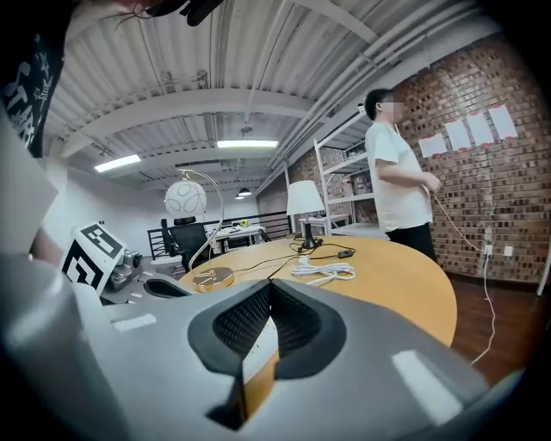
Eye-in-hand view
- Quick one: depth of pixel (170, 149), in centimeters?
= 244.9
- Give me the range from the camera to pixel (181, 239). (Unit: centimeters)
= 145.1
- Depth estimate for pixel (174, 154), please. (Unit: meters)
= 2.585
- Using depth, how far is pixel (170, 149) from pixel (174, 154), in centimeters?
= 16.1
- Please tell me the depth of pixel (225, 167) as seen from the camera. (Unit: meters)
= 4.027
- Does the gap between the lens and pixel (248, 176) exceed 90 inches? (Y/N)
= Y
